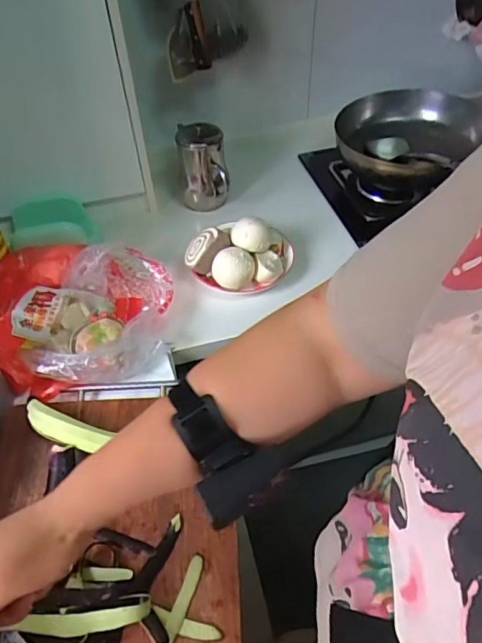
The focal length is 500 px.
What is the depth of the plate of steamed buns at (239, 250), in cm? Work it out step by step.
Opposite edges: (184, 255), (293, 255)
Physical size ≈ 20.8 cm
Size in pixels = 293 − 184 = 109 px
Depth = focal length × physical size / size in pixels = 500 × 20.8 / 109 = 95.4 cm
